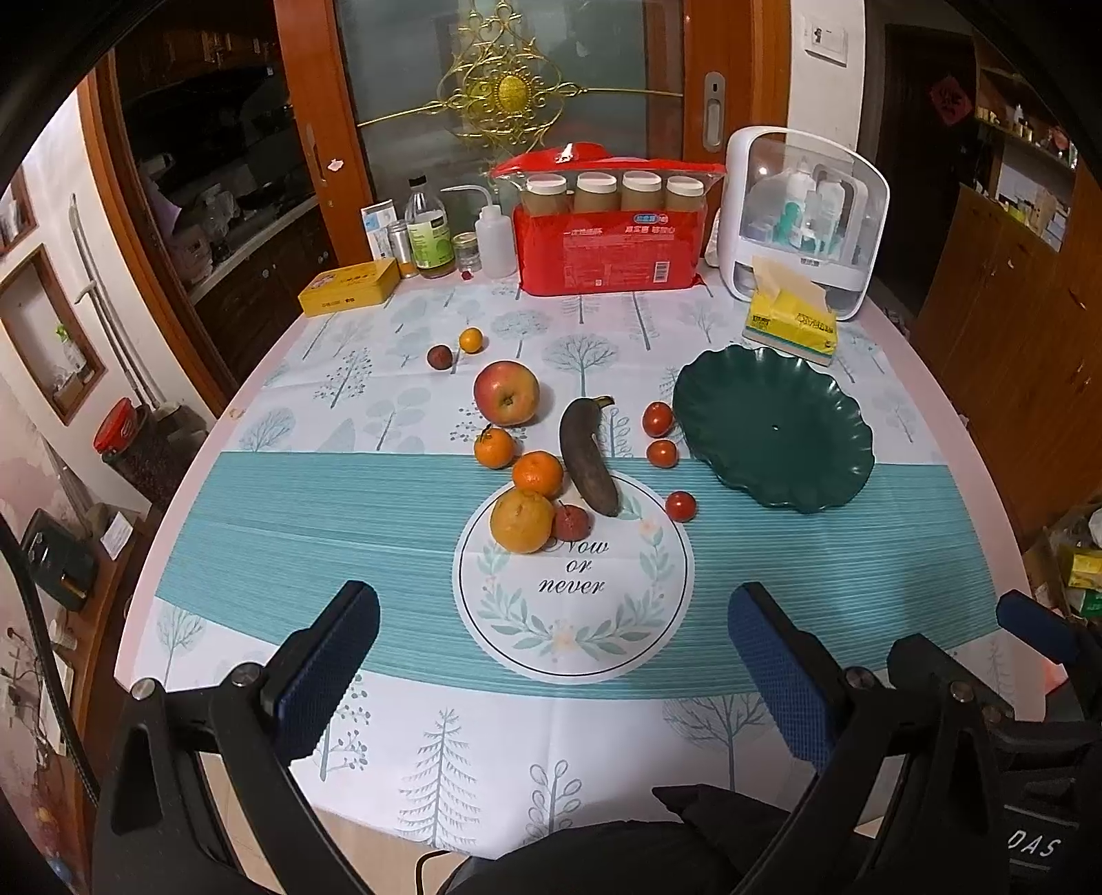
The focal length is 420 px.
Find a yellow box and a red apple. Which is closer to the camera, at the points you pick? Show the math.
Yellow box: at (365, 284), depth: about 64.6 cm
Red apple: at (507, 390), depth: about 42.1 cm
Compare the depths: 42.1 < 64.6
Answer: red apple
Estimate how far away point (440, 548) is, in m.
0.370
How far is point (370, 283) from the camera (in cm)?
64.6
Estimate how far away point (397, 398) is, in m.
0.505
